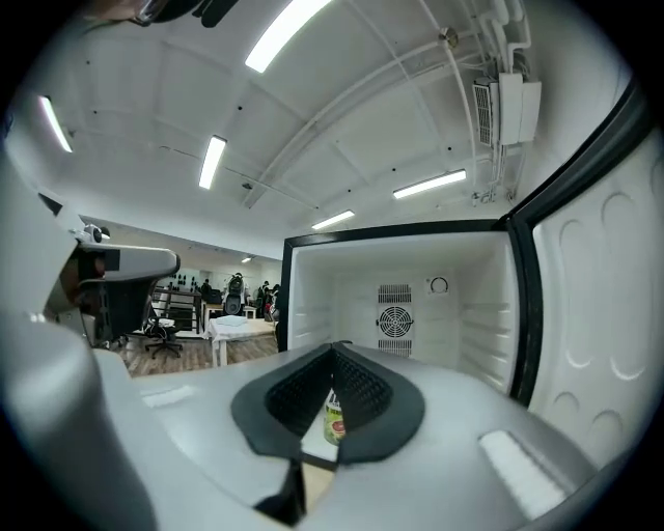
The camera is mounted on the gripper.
Input: Need depth of the point at [362, 335] from the camera.
a. 0.61 m
b. 0.41 m
c. 0.92 m
d. 1.38 m
Output: b
Input: Which is nearer to us in this shot, the point at [426, 295] or the point at [285, 169]?
a. the point at [426, 295]
b. the point at [285, 169]
Output: a
Input: Could you estimate how far the point at [255, 134] is from the camera?
a. 2.03 m
b. 0.93 m
c. 0.43 m
d. 4.43 m
Output: a
Input: Compare the point at [201, 346] with the point at [217, 315]: which one is closer to the camera?
a. the point at [217, 315]
b. the point at [201, 346]
Output: b
Input: Distance from the point at [426, 295] to the point at [362, 335]?
a. 0.21 m
b. 0.11 m
c. 0.06 m
Output: a
Input: Tell me the distance between the camera and the point at [389, 146].
a. 2.24 m
b. 1.45 m
Output: a
